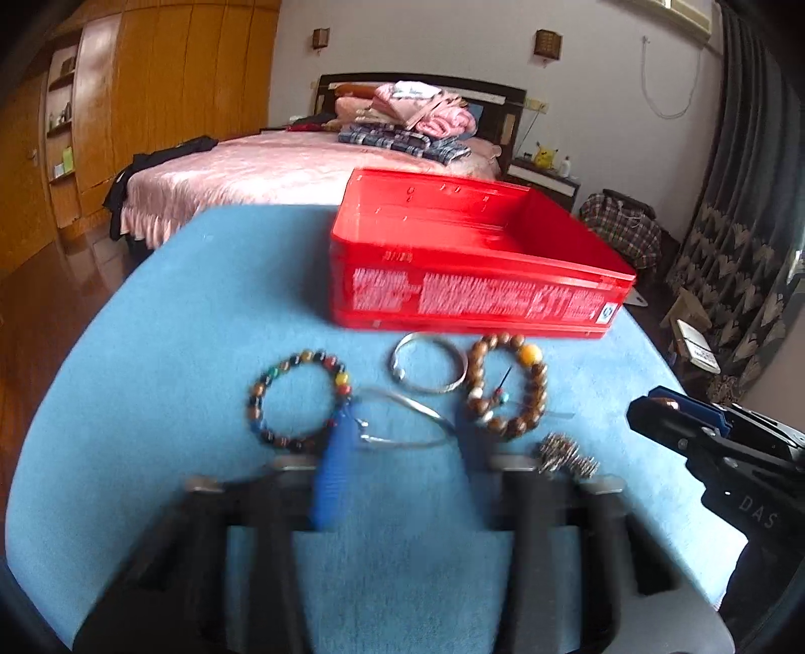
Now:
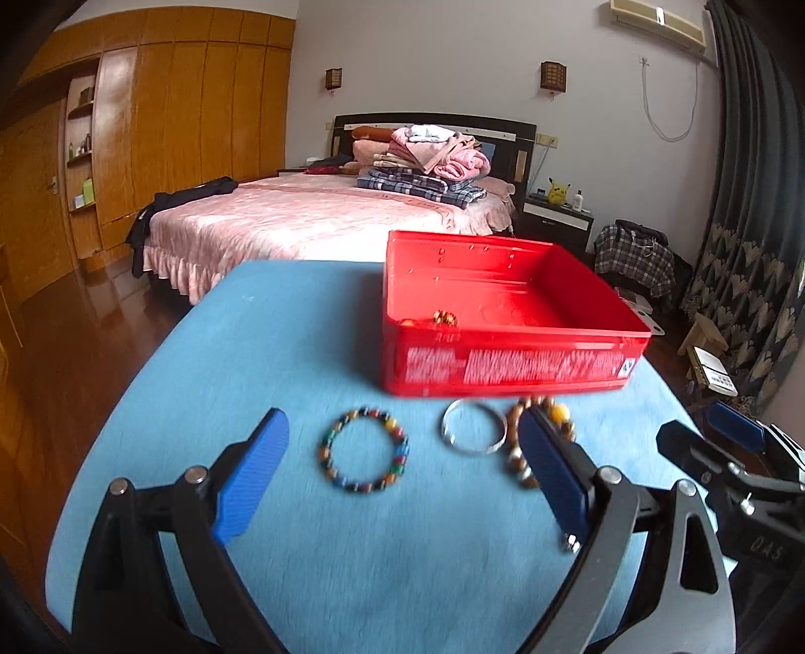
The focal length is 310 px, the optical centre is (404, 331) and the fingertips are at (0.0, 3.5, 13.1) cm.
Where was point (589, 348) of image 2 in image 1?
[564, 284]
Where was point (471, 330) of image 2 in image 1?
[425, 248]
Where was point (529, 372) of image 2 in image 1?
[494, 304]
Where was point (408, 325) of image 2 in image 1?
[353, 241]
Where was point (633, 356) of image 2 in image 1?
[614, 301]
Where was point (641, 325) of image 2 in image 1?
[624, 267]
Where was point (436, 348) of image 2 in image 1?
[386, 271]
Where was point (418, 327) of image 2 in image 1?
[364, 243]
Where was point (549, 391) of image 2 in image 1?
[518, 330]
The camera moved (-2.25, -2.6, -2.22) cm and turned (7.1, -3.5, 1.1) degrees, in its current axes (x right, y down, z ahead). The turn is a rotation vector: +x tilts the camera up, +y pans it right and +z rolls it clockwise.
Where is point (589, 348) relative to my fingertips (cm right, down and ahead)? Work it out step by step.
In image 1: (564, 284)
Lens distortion: too large to triangulate
Depth ≈ 21.8 cm
Right of the camera ≈ 15.0 cm
Down from the camera ≈ 1.4 cm
From the fingertips = (right, down, depth) − fingertips = (15.0, 1.4, 21.8) − (0.0, 3.5, 13.1) = (15.0, -2.1, 8.7) cm
Would closing now pinch that exact spot? no
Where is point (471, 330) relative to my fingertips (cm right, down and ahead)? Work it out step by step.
In image 1: (425, 248)
Lens distortion: small
Without the rotation = (425, 248) rotated by (-7.1, 3.5, -1.1) degrees = (442, 287)
Shift in y = 287 − 330 = -43 px
Pixels from centre = 287 − 331 = -44 px
Depth = (focal length × move down − pixels from centre × move ahead) ÷ shift = (310 × (-2.6) − (-44) × (-2.22)) ÷ (-43) = (-806 − 97.68) ÷ (-43) = -903.68 ÷ (-43) = 21.0 cm
Right of the camera ≈ 4.7 cm
Down from the camera ≈ -0.1 cm
From the fingertips = (right, down, depth) − fingertips = (4.7, -0.1, 21.0) − (0.0, 3.5, 13.1) = (4.7, -3.6, 7.9) cm
Would closing now pinch that exact spot? no
